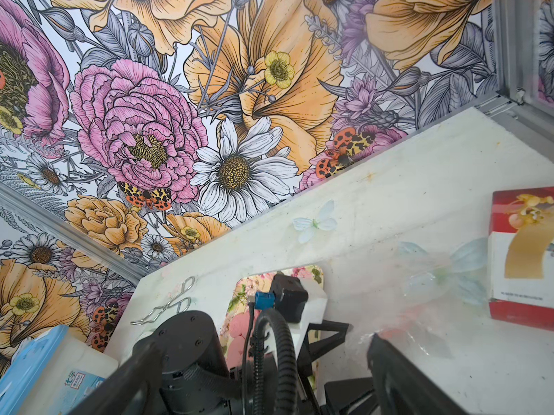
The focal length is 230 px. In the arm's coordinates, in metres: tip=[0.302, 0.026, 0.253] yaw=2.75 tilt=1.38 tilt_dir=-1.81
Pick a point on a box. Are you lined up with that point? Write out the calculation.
Box: pixel (534, 265)
Going straight down, the gripper lands at: (279, 357)
Gap right in the picture ≈ 0.159 m
Gap up in the picture ≈ 0.102 m
Picture right, in the arm's axes = (cos(yaw), sin(yaw)) = (cos(2.75), sin(2.75)) = (-0.924, 0.382)
Picture up, in the arm's axes = (-sin(yaw), cos(yaw)) = (-0.382, -0.924)
Move = gap right × picture right + gap up × picture up = 0.159 × (-0.924, 0.382) + 0.102 × (-0.382, -0.924) = (-0.186, -0.034) m
Goal = tip + move = (0.302, 0.026) + (-0.186, -0.034) = (0.116, -0.008) m
Length of the move = √((-0.186)² + (-0.034)²) = 0.189 m
Lined up (within 0.02 m)? 0.189 ≥ 0.02, so no
